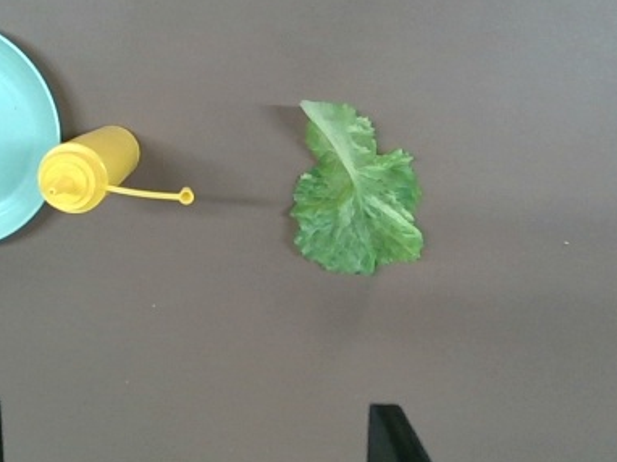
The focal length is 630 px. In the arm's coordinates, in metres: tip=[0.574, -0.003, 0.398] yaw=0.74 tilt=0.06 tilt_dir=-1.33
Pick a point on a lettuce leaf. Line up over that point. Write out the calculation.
Lettuce leaf: at (357, 196)
Spot straight below the gripper: (228, 180)
Error right in the image: about 0.110 m
Error up in the image: about -0.011 m
Image right, in the arm's axes = (cos(yaw), sin(yaw)) = (cos(0.74), sin(0.74)) = (0.738, 0.674)
Image up, in the arm's axes = (-sin(yaw), cos(yaw)) = (-0.674, 0.738)
Move = error right * image right + error up * image up = 0.110 * (0.738, 0.674) + (-0.011) * (-0.674, 0.738) = (0.089, 0.066) m
Target = tip + move = (0.574, -0.003) + (0.089, 0.066) = (0.663, 0.063) m
Length of the move = sqrt(0.089^2 + 0.066^2) = 0.111 m
Already lined up (within 0.02 m)? 0.111 >= 0.02, so no
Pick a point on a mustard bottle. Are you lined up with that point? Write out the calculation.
Mustard bottle: at (88, 172)
Spot straight below the gripper: (228, 180)
Error right in the image: about -0.089 m
Error up in the image: about 0.029 m
Image right, in the arm's axes = (cos(yaw), sin(yaw)) = (cos(0.74), sin(0.74)) = (0.738, 0.674)
Image up, in the arm's axes = (-sin(yaw), cos(yaw)) = (-0.674, 0.738)
Move = error right * image right + error up * image up = -0.089 * (0.738, 0.674) + 0.029 * (-0.674, 0.738) = (-0.085, -0.039) m
Target = tip + move = (0.574, -0.003) + (-0.085, -0.039) = (0.489, -0.042) m
Length of the move = sqrt((-0.085)^2 + (-0.039)^2) = 0.094 m
Lined up (within 0.02 m)? 0.094 >= 0.02, so no
